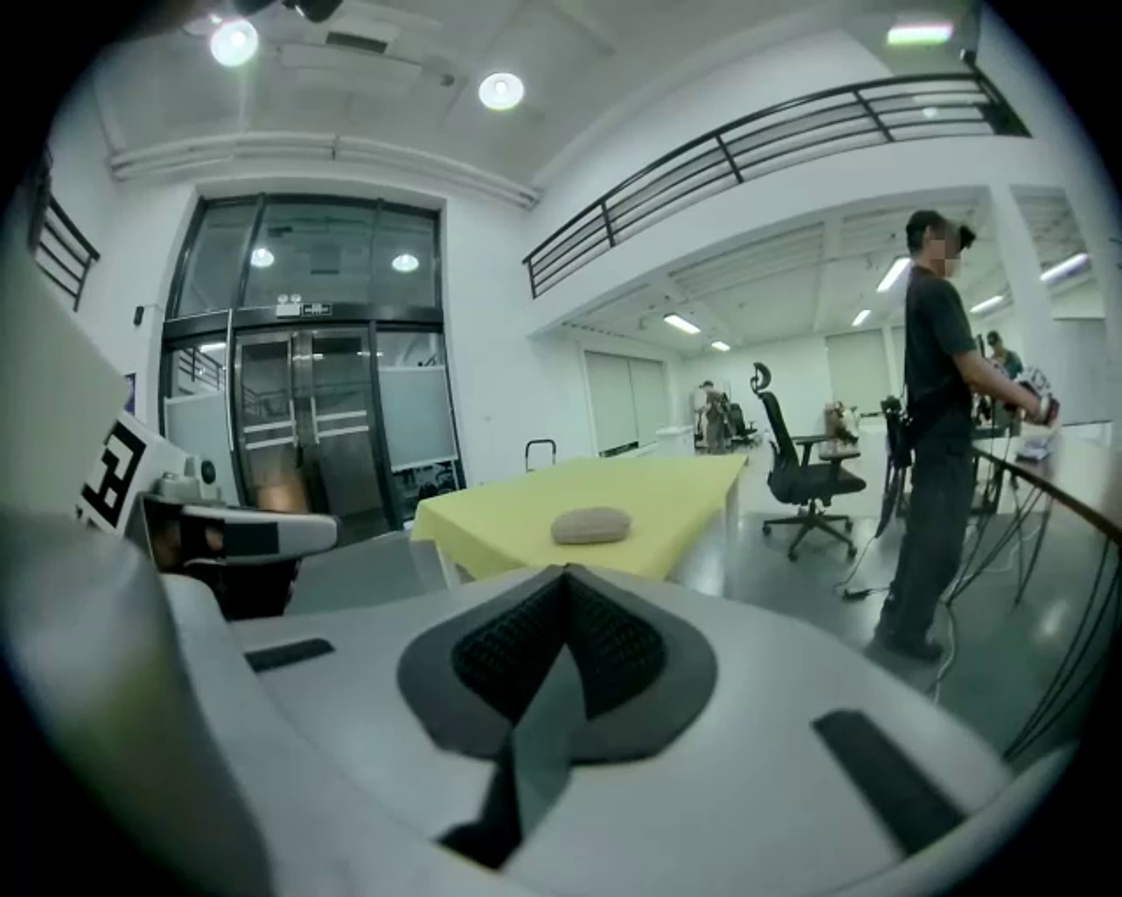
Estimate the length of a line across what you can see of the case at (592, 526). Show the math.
Actual size ≈ 16.5 cm
Endpoints: (551, 526), (632, 526)
Size in the image = 632 - 551 = 81 px
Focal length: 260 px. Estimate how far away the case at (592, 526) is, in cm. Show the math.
Depth = focal length × actual size / size in the image = 260 × 16.5 / 81 = 53.0 cm
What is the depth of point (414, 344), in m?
3.14
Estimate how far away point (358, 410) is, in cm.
265.0
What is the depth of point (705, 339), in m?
5.37
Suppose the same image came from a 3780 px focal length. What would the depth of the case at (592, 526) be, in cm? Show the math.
Depth = focal length × actual size / size in the image = 3780 × 16.5 / 81 = 770.0 cm
